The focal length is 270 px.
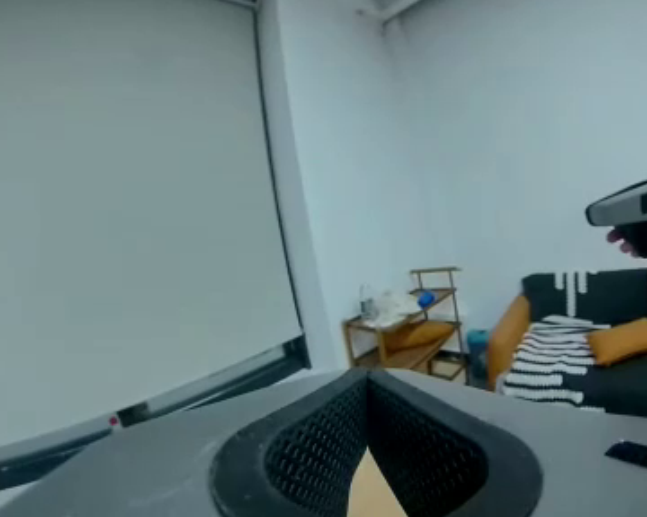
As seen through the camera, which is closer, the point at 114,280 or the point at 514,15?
the point at 114,280

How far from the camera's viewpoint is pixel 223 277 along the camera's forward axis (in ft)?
3.915

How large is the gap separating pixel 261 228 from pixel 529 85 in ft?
5.627

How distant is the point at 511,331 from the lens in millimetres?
1100

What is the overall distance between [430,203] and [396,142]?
1.618 feet

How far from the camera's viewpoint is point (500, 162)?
1378mm

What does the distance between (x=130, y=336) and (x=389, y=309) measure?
1.076m

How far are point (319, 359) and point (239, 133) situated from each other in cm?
122.5

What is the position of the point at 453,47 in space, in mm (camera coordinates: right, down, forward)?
(839, -1410, 1372)

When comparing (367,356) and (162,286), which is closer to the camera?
(162,286)

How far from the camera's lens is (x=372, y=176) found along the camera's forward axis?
1509 millimetres

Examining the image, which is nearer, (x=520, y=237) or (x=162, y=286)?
(x=162, y=286)

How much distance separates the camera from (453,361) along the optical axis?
1584mm

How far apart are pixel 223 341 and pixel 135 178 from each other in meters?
0.774

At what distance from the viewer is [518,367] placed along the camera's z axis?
1.005 meters

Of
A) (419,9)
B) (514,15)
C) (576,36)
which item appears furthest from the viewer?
(419,9)

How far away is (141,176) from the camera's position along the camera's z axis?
38.11 inches

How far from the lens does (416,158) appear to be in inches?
70.89

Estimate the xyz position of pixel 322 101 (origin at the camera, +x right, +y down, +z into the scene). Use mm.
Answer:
(-20, -824, 1294)

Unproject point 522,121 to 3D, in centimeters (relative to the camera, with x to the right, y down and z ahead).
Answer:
(114.6, -79.7, 121.4)

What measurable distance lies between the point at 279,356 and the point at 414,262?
1.034 m

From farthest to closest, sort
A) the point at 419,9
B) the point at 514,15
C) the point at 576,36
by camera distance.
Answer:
1. the point at 419,9
2. the point at 514,15
3. the point at 576,36

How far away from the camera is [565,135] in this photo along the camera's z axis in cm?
105.7
